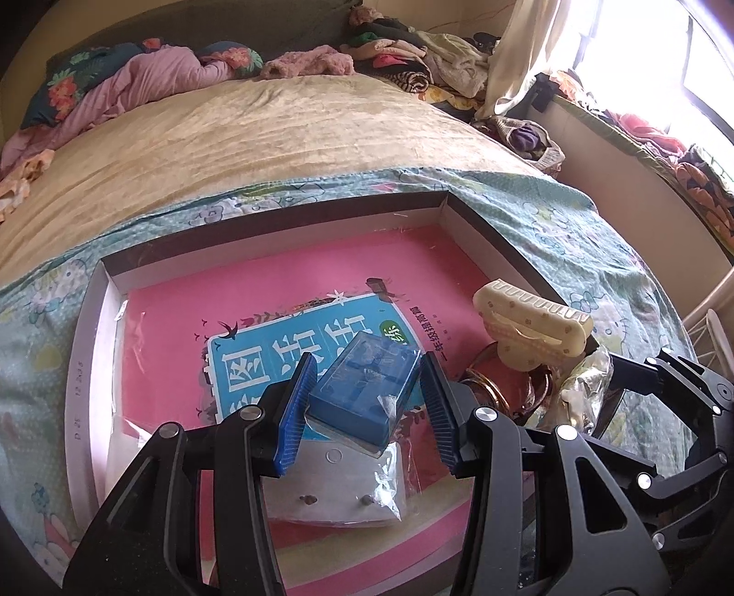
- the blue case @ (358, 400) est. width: 3.0 centimeters.
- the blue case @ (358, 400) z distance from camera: 8.8 centimeters.
